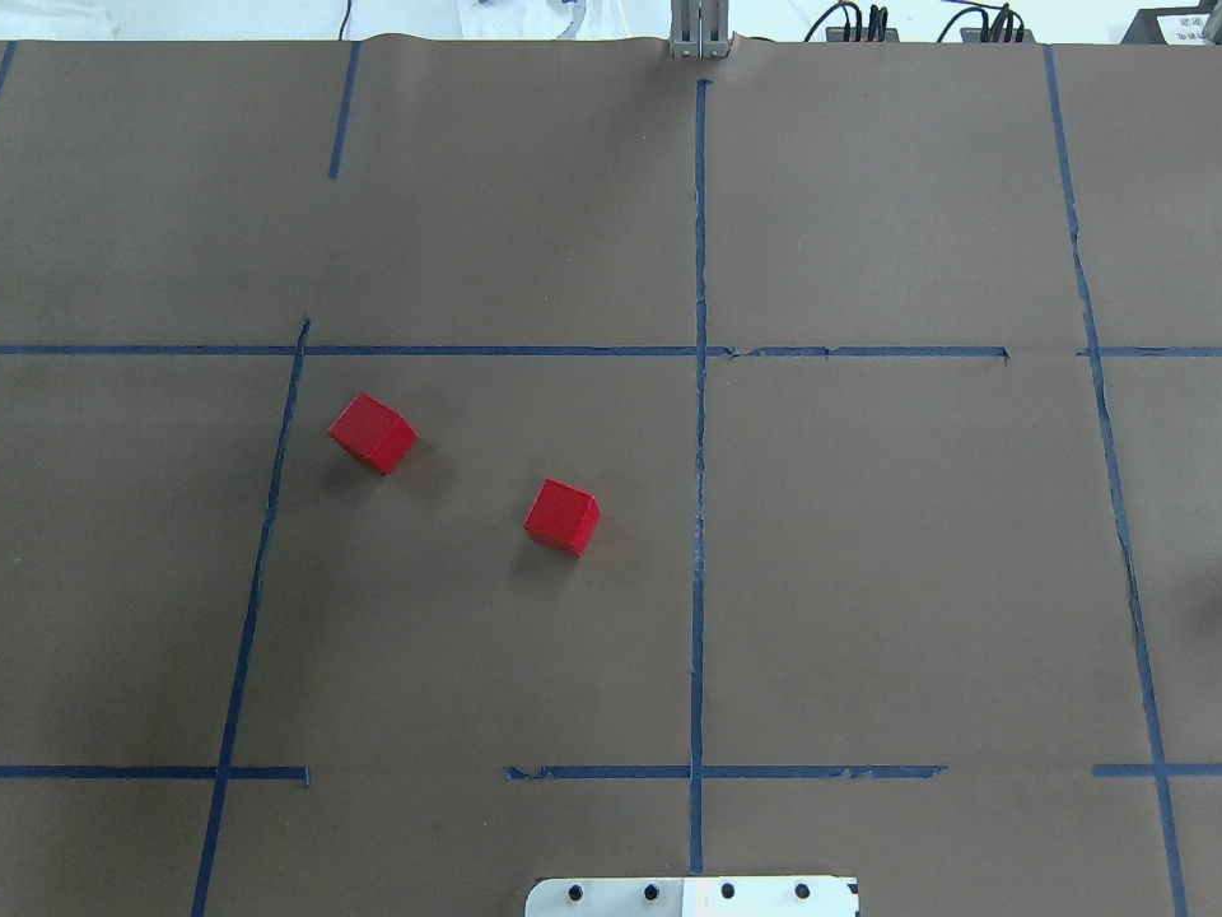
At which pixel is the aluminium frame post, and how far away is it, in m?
(699, 29), 0.994 m
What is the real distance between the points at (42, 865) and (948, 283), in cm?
96.7
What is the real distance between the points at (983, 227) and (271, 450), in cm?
75.5
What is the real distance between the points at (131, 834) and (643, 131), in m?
0.826
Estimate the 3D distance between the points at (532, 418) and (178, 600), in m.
0.354
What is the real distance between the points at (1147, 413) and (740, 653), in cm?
46.6
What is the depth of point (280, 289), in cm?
92.1
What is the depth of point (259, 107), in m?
0.995
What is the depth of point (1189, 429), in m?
0.870
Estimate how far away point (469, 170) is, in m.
0.975
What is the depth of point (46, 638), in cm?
79.1
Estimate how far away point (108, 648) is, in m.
0.787
